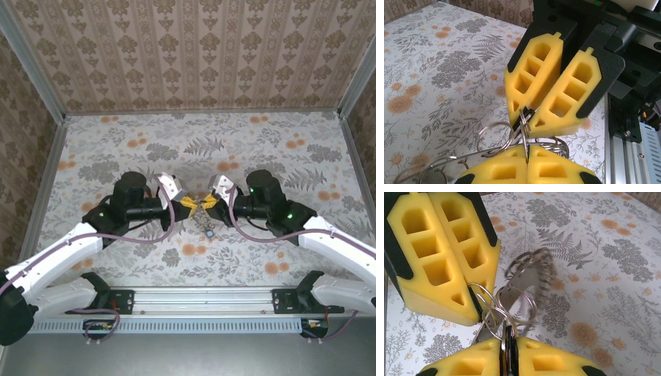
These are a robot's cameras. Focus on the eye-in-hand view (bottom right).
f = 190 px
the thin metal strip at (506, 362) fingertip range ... 1.3cm
